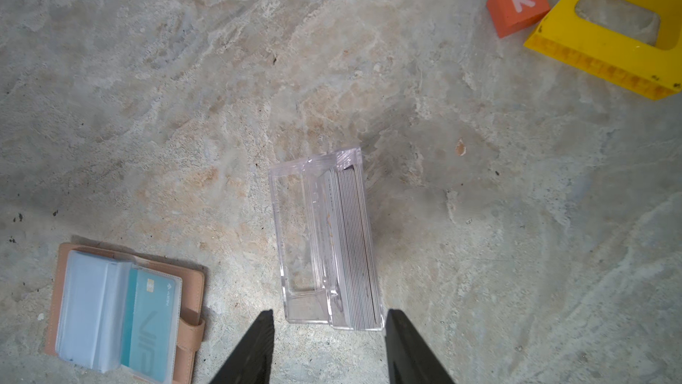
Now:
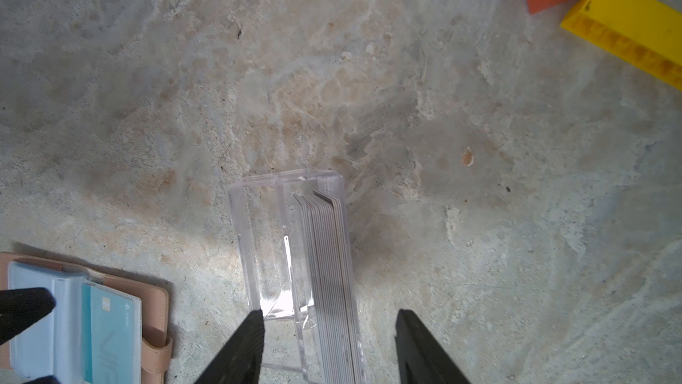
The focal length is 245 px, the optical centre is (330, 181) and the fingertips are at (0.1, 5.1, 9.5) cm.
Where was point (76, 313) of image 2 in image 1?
[121, 298]
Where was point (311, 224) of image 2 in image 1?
[339, 193]
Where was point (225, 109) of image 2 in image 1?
[261, 118]
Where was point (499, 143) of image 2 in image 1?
[486, 136]
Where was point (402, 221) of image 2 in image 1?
[409, 203]
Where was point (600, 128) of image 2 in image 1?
[567, 120]
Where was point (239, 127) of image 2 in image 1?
[272, 131]
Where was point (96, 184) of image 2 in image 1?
[150, 183]
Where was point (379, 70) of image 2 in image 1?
[385, 83]
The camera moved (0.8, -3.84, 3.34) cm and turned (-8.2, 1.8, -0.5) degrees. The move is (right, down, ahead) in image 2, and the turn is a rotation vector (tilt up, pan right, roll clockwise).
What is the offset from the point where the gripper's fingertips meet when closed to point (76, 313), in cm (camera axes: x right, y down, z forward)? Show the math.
In image 1: (121, 298)
Lens distortion: small
With the camera's turn undone = (121, 298) rotated by (8.2, -1.8, 0.5) degrees = (119, 258)
Parallax in y = 258 − 313 = -55 px
Pixels from centre = 258 − 181 = 77 px
Depth = (focal length × move down − pixels from centre × move ahead) / parallax = (245 × (-3.84) − 77 × 3.34) / (-55) = (-940.8 − 257.18) / (-55) = -1197.98 / (-55) = 21.8 cm
Right of the camera ≈ -22.7 cm
Down from the camera ≈ 11.0 cm
From the fingertips = (right, down, depth) − fingertips = (-22.7, 11.0, 21.8) − (0.1, 5.1, 9.5) = (-22.8, 5.9, 12.3) cm
Is that point where the fingertips would close? no
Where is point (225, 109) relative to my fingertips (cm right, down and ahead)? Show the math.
In image 1: (261, 118)
Lens distortion: small
With the camera's turn undone = (261, 118) rotated by (8.2, -1.8, 0.5) degrees = (250, 77)
Parallax in y = 77 − 109 = -32 px
Pixels from centre = 77 − 181 = -104 px
Depth = (focal length × move down − pixels from centre × move ahead) / parallax = (245 × (-3.84) − (-104) × 3.34) / (-32) = (-940.8 − (-347.36)) / (-32) = -593.44 / (-32) = 18.5 cm
Right of the camera ≈ -8.0 cm
Down from the camera ≈ -5.1 cm
From the fingertips = (right, down, depth) − fingertips = (-8.0, -5.1, 18.5) − (0.1, 5.1, 9.5) = (-8.1, -10.2, 9.0) cm
Is that point where the fingertips would close? no
